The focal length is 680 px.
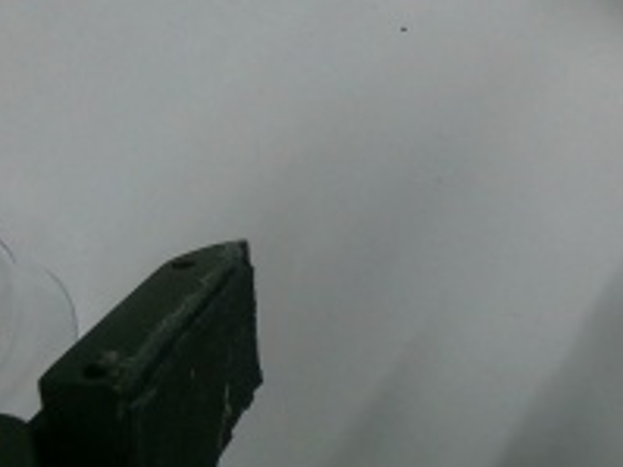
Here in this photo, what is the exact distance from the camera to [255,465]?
0.14 m

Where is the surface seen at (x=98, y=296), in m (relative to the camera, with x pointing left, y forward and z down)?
(0.044, 0.158, 0.014)

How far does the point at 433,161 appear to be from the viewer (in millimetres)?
157

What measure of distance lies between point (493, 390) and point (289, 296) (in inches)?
1.88

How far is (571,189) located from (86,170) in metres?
0.11

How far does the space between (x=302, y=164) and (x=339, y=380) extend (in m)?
0.05

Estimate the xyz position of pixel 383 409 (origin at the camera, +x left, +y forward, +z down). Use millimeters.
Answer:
(-15, 138, 36)

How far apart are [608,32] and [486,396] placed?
9.7 centimetres

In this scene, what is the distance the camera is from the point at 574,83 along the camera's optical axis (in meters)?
0.16

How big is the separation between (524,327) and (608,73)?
0.07m

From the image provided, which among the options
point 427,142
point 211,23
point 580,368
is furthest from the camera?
point 211,23

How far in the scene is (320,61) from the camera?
0.17 meters

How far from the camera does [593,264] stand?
141 millimetres

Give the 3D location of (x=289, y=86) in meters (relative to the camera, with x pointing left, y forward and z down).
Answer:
(0.005, 0.171, -0.036)

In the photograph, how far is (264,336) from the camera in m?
0.15

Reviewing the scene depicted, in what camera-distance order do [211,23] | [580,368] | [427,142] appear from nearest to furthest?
[580,368] → [427,142] → [211,23]

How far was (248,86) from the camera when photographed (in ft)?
0.57

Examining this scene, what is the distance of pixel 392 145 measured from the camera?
0.16 m

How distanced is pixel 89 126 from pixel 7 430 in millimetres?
116

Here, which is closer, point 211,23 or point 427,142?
point 427,142

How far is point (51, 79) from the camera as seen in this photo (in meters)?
0.18

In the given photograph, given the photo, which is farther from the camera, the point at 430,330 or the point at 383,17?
the point at 383,17

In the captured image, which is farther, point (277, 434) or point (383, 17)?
point (383, 17)
